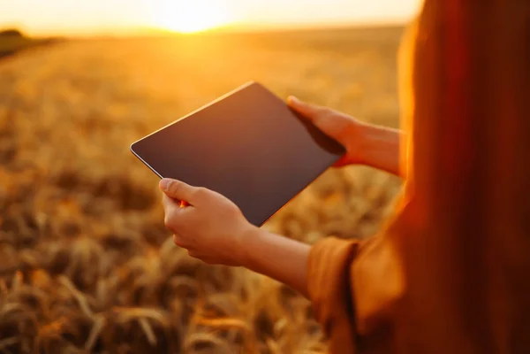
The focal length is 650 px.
What does the tablet measure across? Tell me briefly.
=> Approximately 16.6 centimeters.
